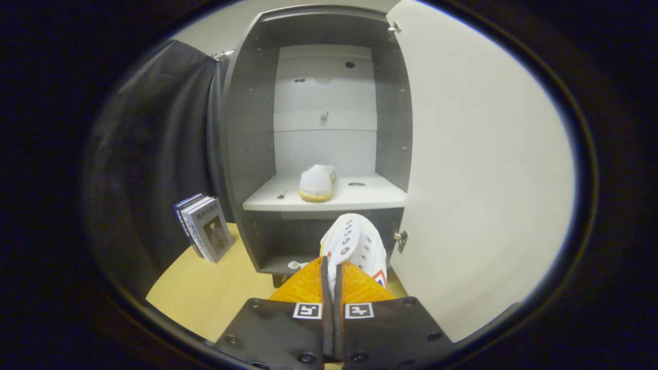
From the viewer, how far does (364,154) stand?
54.8cm

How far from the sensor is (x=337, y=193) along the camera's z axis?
339 millimetres

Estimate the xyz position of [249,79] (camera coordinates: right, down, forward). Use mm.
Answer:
(-190, -288, 258)

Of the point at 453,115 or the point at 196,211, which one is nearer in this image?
the point at 453,115

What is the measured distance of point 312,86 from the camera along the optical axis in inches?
17.88

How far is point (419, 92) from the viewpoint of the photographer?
22.3cm

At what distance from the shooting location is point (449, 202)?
0.19 m

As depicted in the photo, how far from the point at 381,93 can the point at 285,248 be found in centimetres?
59.9

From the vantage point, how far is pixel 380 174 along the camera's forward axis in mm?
510

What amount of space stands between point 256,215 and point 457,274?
0.41 m

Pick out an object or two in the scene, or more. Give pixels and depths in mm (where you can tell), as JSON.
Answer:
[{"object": "open shoe cabinet", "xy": [242, 154], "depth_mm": 293}, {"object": "white shoe", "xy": [355, 244]}, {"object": "shelf", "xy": [375, 198], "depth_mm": 319}]

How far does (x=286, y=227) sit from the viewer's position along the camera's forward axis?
0.53m

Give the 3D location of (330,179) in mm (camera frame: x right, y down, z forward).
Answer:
(-5, -27, 307)

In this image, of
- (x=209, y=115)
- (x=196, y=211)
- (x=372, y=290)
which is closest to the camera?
(x=372, y=290)

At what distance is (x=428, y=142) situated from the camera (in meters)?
0.23

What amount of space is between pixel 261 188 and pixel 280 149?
21.2 centimetres

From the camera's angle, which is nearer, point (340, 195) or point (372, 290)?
point (372, 290)

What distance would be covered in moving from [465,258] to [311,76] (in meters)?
0.67
